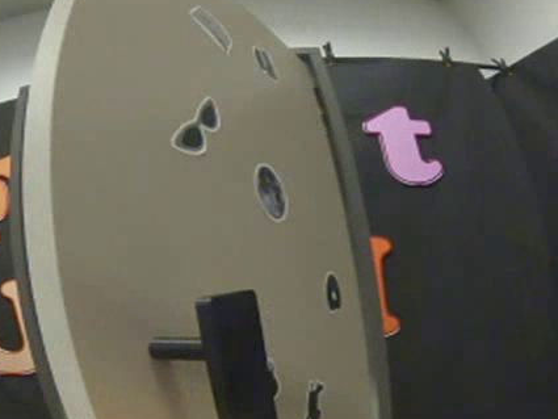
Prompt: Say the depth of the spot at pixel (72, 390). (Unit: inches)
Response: 3.8 inches.

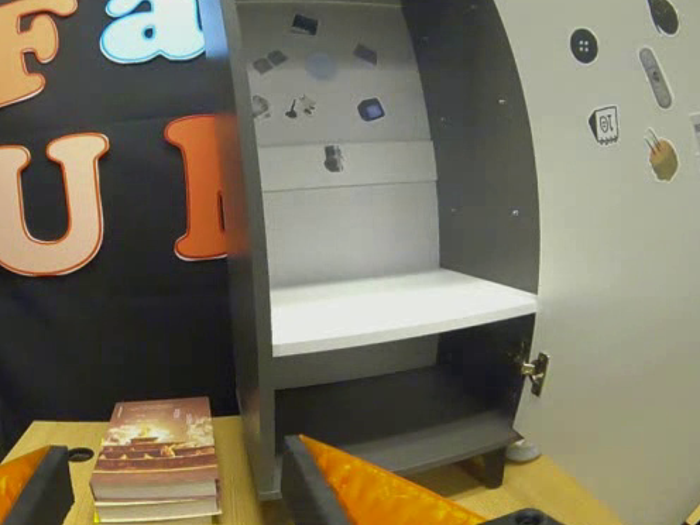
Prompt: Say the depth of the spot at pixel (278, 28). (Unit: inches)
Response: 27.1 inches.

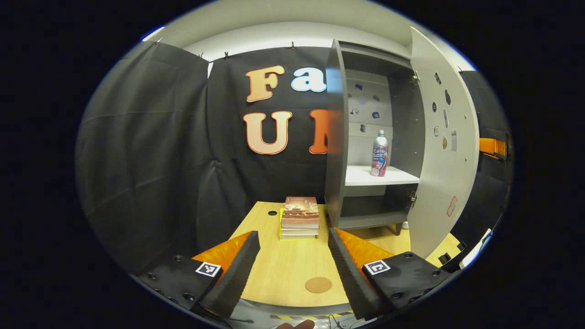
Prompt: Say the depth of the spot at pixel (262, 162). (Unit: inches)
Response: 38.5 inches.

